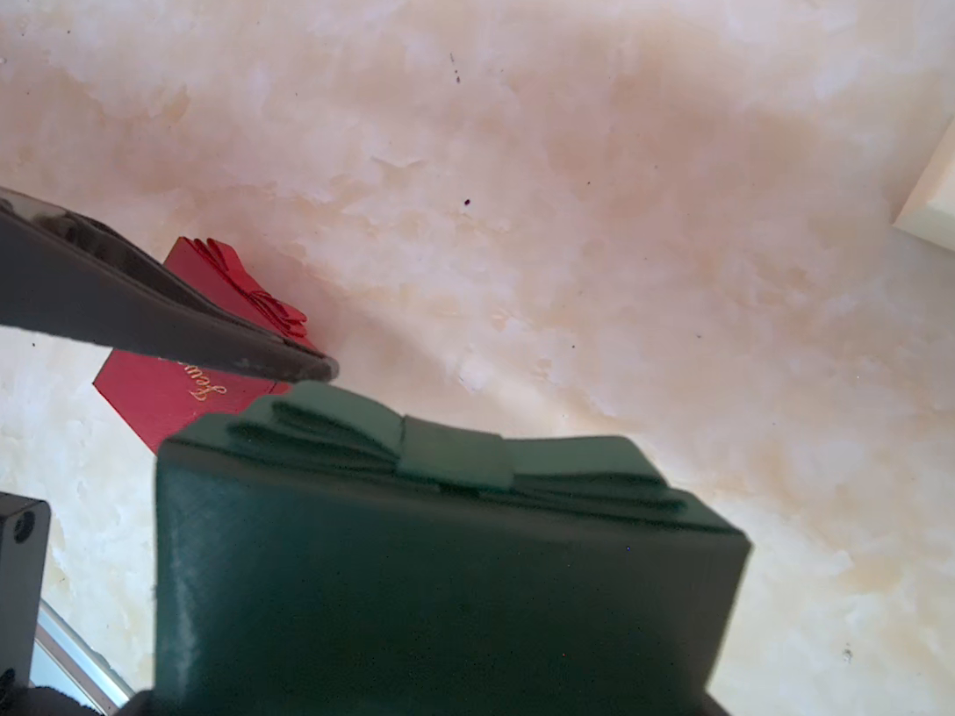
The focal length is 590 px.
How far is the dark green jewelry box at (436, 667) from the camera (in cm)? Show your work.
Actual size ≈ 7.4 cm
Edge pixels: (156, 653), (705, 682)
Size in pixels = √((705 − 156)² + (682 − 653)²) = 550 px
Depth = focal length × actual size ÷ size in pixels = 590 × 7.4 ÷ 550 = 7.9 cm
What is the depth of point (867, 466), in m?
0.220
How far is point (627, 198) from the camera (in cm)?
25.0
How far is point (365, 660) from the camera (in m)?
0.078
